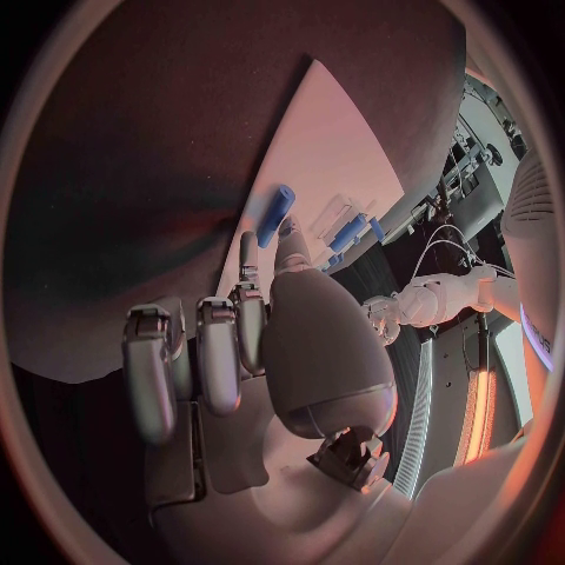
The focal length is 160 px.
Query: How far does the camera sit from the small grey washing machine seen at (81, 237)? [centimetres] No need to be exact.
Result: no small grey washing machine in view
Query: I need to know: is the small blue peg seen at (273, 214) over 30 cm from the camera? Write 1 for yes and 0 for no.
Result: 0
